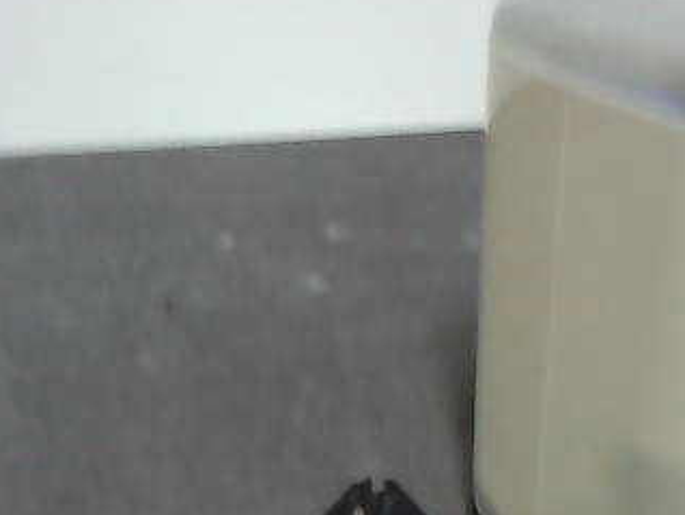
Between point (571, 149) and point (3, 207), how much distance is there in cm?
47.5

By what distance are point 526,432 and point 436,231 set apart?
29.6 centimetres

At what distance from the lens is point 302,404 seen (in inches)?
15.68

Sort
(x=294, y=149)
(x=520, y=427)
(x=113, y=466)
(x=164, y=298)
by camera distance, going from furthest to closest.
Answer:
(x=294, y=149) > (x=164, y=298) > (x=113, y=466) > (x=520, y=427)

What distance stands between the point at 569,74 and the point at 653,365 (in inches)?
2.51

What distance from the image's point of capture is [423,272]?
50.7 centimetres

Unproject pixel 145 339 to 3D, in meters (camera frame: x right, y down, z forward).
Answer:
(-0.091, 0.038, 0.452)

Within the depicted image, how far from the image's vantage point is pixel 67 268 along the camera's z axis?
0.526m

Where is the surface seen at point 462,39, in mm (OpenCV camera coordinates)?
(88, -159, 724)

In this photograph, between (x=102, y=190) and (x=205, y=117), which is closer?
(x=102, y=190)

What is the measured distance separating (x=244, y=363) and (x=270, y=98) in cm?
33.3

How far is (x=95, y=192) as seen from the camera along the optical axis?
63.1cm

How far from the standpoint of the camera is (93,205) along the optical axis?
1.991 ft

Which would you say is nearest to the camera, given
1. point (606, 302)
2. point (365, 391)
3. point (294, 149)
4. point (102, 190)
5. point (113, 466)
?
point (606, 302)

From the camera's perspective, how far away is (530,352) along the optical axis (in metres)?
0.252

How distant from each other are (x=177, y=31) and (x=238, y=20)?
4.2 cm

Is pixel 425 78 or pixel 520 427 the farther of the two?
pixel 425 78

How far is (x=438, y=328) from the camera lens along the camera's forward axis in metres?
0.451

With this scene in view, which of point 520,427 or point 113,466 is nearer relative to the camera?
point 520,427

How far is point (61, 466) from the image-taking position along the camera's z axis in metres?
0.367

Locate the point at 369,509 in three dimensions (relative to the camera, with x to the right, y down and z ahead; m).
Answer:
(0.003, 0.031, 0.117)

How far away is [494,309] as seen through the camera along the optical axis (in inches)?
10.61

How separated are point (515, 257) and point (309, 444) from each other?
0.154m
